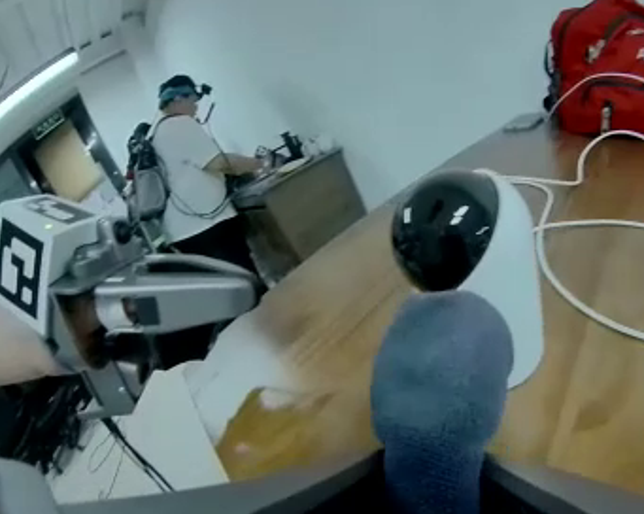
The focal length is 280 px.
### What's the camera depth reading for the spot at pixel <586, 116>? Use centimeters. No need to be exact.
The depth is 37 centimetres.

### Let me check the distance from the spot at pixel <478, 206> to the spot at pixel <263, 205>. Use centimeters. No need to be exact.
Just about 131 centimetres.

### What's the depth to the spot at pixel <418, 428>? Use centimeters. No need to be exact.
Depth: 7 centimetres.

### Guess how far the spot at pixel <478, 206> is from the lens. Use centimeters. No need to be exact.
It's 11 centimetres away.

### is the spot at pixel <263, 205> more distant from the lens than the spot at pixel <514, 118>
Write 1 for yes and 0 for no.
1

